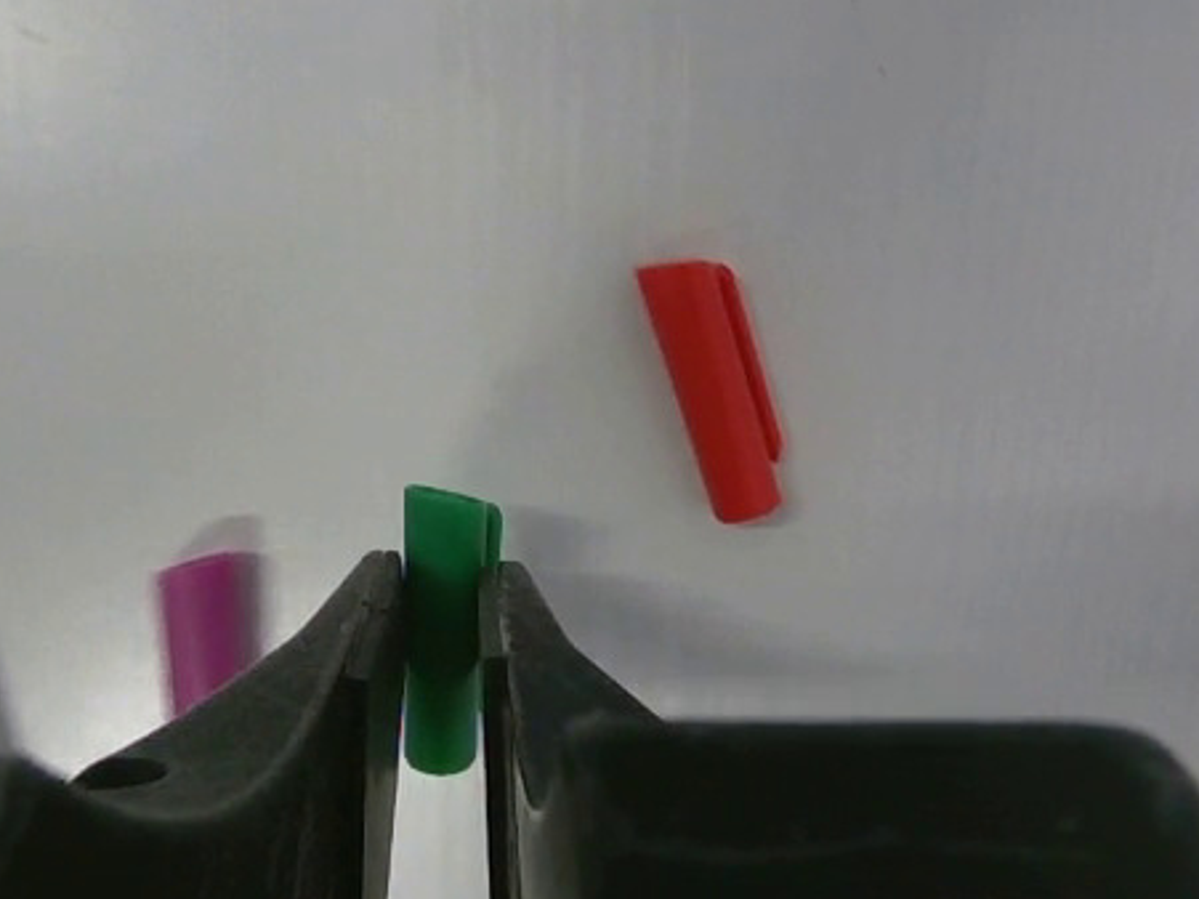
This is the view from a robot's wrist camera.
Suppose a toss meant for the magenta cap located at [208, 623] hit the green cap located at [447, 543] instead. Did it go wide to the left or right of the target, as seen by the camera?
Right
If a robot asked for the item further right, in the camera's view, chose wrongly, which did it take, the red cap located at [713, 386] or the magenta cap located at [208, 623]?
The magenta cap
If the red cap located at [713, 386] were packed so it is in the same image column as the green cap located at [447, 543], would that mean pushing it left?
Yes
